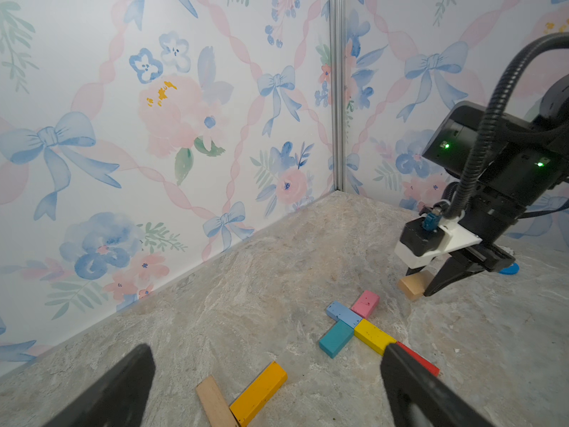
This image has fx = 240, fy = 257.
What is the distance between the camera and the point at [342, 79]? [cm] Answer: 83.5 cm
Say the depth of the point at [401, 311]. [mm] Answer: 458 mm
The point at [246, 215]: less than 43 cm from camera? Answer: no
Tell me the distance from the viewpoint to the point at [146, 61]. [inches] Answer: 19.3 in
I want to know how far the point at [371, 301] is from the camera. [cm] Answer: 46.5 cm
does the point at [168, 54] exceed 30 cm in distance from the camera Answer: yes
